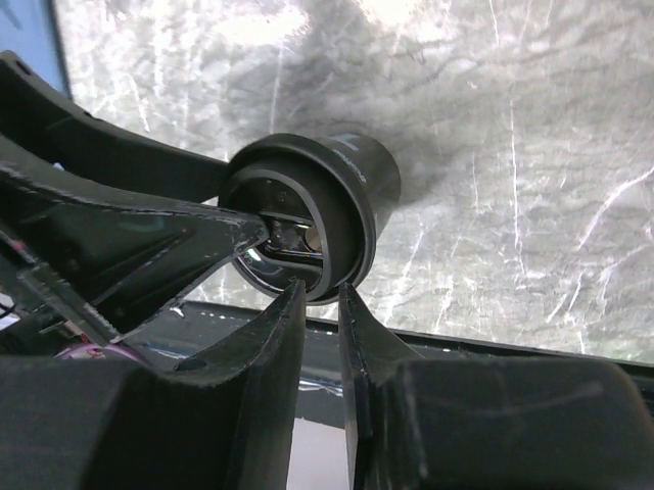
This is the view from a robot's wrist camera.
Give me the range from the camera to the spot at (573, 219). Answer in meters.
The estimated depth of the spot at (573, 219) from the camera is 0.235 m.
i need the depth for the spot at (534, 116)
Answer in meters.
Relative to the camera, the spot at (534, 116) sits at a depth of 0.221 m.
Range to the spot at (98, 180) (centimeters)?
The distance between the lens and the spot at (98, 180) is 20.1 cm.
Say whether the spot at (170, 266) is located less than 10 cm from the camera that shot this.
No
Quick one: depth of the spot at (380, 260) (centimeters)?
The distance between the lens and the spot at (380, 260) is 30.1 cm.
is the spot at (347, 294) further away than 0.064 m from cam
Yes
